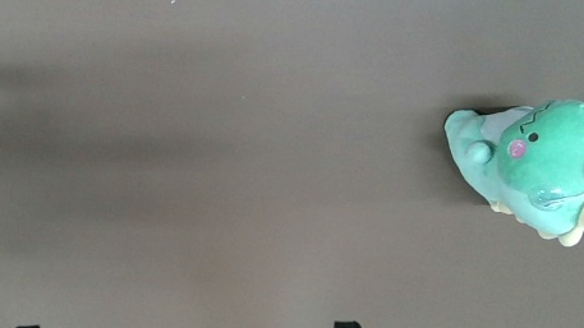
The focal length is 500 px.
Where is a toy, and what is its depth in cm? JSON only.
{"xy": [546, 164], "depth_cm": 42.6}
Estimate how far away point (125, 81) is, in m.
0.60
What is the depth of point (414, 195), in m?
0.62
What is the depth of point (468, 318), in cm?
67.4
